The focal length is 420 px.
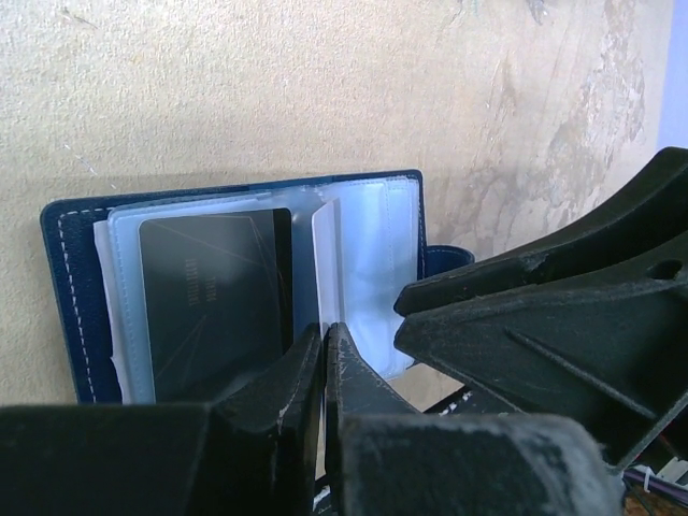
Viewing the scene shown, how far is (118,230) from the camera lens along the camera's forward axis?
111 mm

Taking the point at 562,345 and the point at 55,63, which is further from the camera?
the point at 562,345

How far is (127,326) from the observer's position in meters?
0.117

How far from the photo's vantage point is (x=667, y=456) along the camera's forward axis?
0.418 feet

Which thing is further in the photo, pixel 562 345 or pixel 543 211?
pixel 543 211

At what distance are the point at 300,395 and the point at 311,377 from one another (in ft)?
0.034

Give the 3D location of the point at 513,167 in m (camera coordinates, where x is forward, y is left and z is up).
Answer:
(0.279, -0.110, 0.063)

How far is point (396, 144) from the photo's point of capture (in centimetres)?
20.0

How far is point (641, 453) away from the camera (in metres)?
0.134

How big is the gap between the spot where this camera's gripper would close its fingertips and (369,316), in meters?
0.042

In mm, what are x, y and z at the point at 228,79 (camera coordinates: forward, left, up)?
(140, 41, 62)

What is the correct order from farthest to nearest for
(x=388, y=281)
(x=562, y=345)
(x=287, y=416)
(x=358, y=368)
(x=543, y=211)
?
1. (x=543, y=211)
2. (x=388, y=281)
3. (x=562, y=345)
4. (x=358, y=368)
5. (x=287, y=416)

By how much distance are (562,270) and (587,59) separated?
272 millimetres

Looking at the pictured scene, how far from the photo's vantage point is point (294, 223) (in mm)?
155

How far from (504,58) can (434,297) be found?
0.176 metres

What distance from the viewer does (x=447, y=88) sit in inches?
8.67

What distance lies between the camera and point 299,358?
0.105 m

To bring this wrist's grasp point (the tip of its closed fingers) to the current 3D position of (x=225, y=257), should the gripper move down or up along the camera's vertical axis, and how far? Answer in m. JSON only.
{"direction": "up", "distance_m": 0.026}

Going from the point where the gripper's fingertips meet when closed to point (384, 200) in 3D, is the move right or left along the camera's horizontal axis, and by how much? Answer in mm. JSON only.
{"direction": "right", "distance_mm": 23}

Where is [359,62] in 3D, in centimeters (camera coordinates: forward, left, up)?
(17.8, -0.4, 8.5)

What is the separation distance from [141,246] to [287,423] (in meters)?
0.076

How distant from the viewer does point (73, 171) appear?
4.49 inches

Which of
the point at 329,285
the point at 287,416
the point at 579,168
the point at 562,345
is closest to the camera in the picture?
the point at 287,416

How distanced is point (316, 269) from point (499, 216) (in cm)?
16.4

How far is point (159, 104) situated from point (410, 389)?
0.613 feet

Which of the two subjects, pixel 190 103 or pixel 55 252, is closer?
pixel 55 252

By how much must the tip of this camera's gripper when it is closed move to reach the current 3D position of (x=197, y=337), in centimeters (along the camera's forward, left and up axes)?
(-1.5, 4.0, 0.1)
